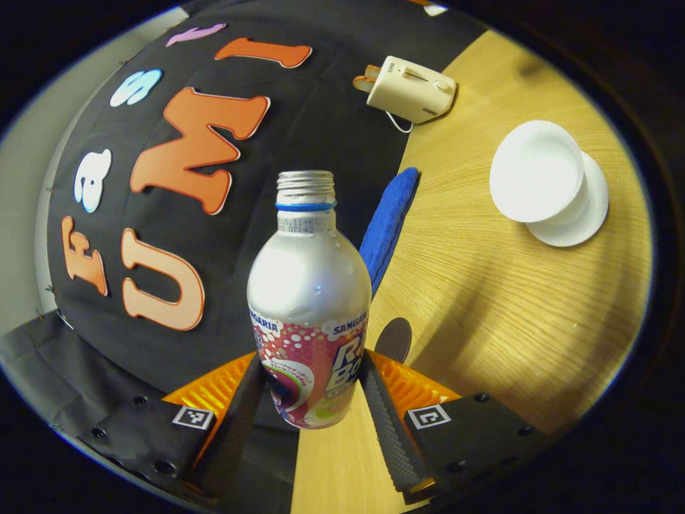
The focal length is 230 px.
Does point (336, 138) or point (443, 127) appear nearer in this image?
point (443, 127)

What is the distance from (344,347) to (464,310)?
0.469 ft

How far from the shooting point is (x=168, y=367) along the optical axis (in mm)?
546

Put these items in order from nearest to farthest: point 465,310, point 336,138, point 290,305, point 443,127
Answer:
point 290,305, point 465,310, point 443,127, point 336,138

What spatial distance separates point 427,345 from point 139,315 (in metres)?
0.810

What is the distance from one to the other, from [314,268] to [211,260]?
54.5 cm

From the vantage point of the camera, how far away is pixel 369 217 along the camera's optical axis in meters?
0.572

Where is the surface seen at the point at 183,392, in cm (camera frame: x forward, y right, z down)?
(6.6, -6.8, 7.0)

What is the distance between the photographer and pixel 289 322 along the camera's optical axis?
3.14 inches

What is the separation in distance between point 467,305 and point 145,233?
74.1 cm

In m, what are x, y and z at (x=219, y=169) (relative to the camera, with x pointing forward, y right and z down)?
(0.484, -0.305, -0.260)

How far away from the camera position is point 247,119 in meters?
0.460

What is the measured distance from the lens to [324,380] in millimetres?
94

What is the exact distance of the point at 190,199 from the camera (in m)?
0.482

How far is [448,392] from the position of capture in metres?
0.081

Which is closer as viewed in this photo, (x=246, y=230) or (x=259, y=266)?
(x=259, y=266)

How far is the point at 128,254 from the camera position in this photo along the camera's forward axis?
0.467 m
